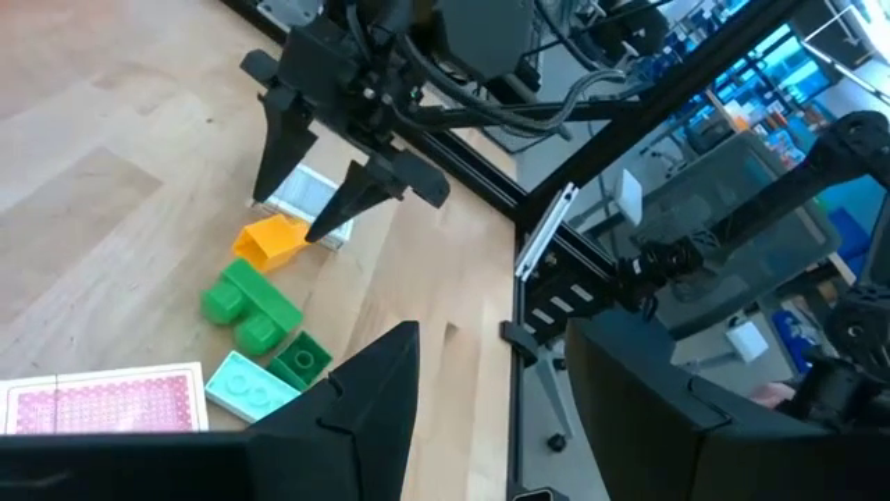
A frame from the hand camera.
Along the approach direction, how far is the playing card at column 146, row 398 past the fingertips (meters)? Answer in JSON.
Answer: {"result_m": 0.110}
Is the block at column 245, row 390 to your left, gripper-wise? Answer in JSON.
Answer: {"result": true}
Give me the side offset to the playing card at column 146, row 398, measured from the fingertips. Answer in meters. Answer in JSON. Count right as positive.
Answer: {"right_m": -0.179}
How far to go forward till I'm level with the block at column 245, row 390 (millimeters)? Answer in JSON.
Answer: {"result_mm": 146}
